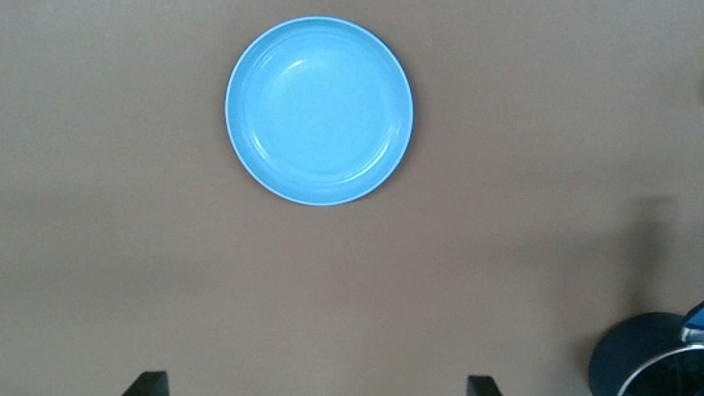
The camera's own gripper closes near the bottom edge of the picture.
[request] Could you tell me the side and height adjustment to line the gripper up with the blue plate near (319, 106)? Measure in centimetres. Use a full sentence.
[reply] The lateral and vertical move bringing the gripper in line with the blue plate is 2.5 centimetres left and 11.9 centimetres up.
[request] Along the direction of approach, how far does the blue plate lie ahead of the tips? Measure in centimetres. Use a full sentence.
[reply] The forward distance from the fingertips along the gripper's pointing direction to the blue plate is 40.1 centimetres.
